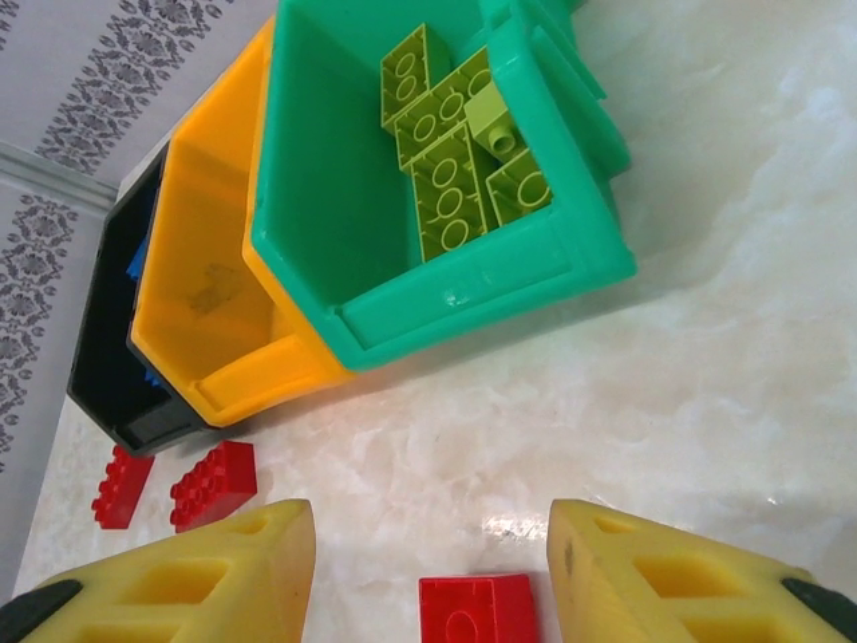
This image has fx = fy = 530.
Up/down (gripper camera) from the gripper axis to the red brick: Down.
lateral correction for the red brick: Right.
the red brick distance to camera: 15.9 cm.
